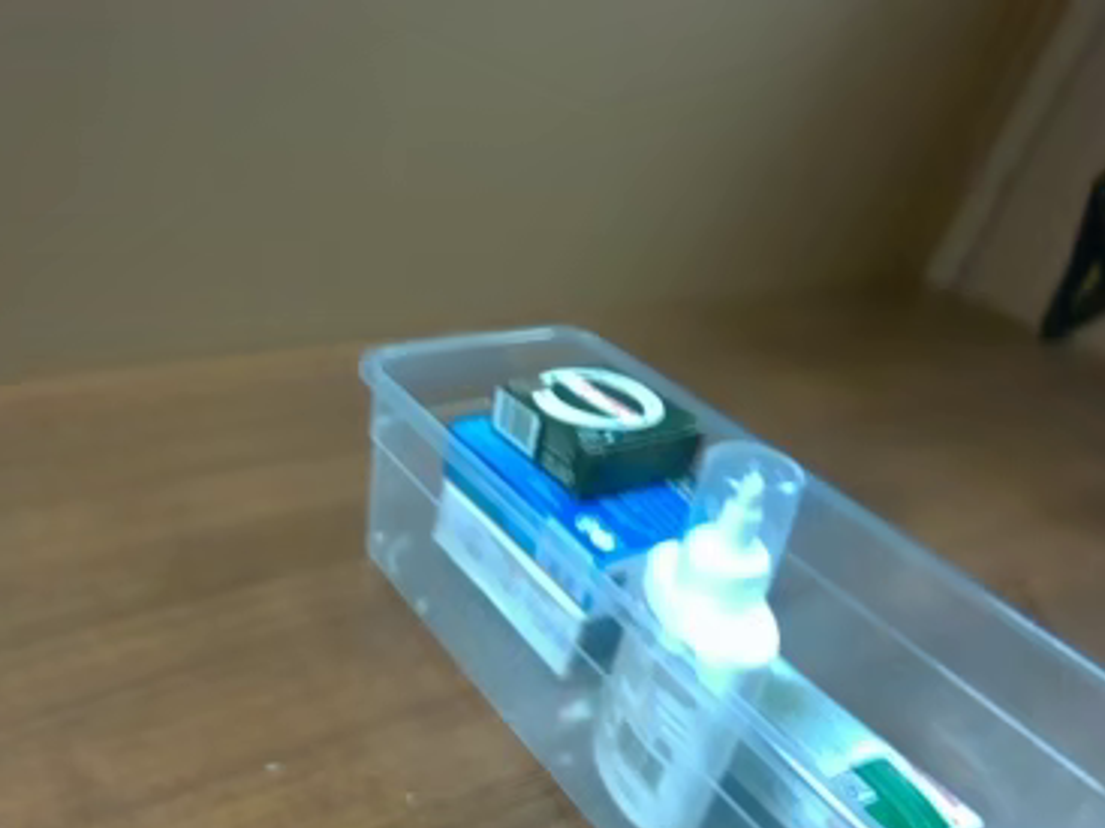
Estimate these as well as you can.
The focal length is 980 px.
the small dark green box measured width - 7.7 cm
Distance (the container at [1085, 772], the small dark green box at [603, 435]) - 20.0 cm
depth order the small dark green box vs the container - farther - The small dark green box
